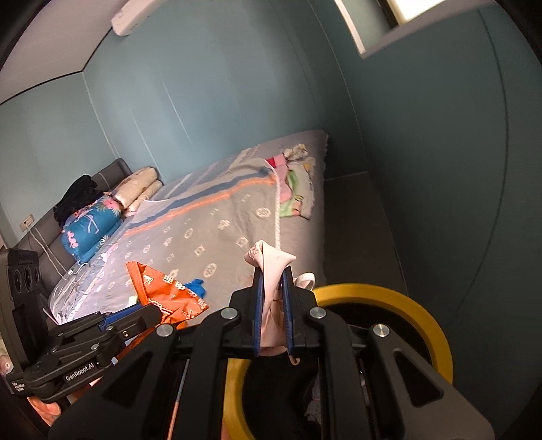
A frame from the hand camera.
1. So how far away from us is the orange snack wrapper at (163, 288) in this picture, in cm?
15.7
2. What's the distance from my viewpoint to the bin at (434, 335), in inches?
6.0
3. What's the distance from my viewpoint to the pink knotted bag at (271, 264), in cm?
11.4
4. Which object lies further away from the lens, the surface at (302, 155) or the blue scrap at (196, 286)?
surface at (302, 155)
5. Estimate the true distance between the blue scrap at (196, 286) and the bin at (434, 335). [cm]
46.9
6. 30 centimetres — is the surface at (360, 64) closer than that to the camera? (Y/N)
N
